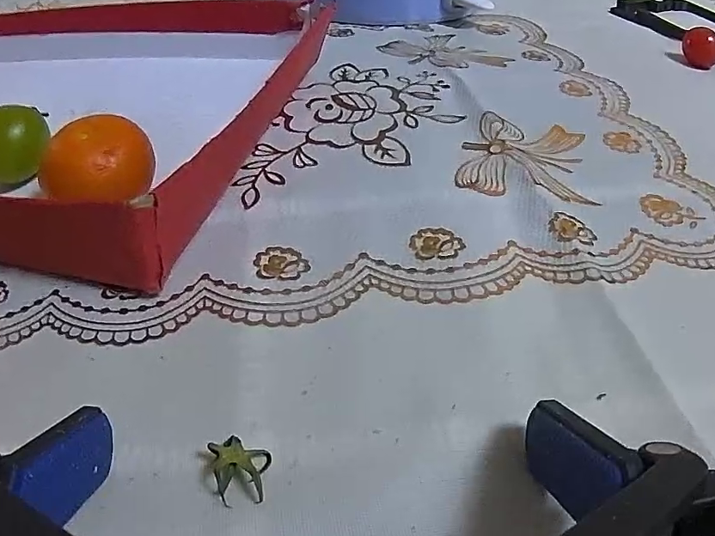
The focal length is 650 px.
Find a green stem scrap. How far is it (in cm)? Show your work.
Location: (235, 466)
Edge pixels: (212, 473), (268, 467)
Span in the image = √((268 − 212)² + (473 − 467)²) = 56 px
Actual span ≈ 1.4 cm
Depth = focal length × actual span / span in the image = 650 × 1.4 / 56 = 16.2 cm
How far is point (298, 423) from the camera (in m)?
0.160
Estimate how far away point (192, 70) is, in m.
0.333
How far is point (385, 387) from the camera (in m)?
0.168
